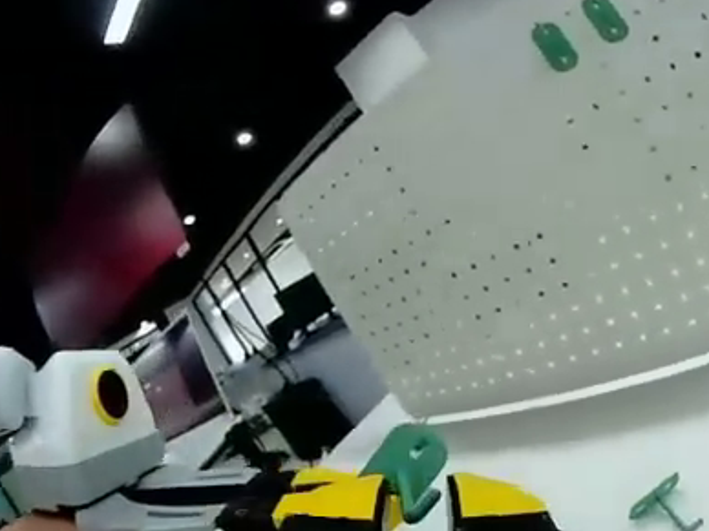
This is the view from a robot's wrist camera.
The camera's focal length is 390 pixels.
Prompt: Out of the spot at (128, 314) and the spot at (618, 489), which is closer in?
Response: spot at (618, 489)

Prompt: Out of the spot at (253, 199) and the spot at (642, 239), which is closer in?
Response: spot at (642, 239)

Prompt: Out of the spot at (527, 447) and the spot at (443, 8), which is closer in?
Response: spot at (527, 447)

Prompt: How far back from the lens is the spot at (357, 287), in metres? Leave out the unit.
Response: 0.486

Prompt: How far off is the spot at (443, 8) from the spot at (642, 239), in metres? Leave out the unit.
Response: 2.967

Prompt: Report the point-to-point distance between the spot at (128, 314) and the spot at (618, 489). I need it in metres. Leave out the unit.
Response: 0.841

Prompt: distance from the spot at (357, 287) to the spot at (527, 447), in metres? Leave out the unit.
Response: 0.277

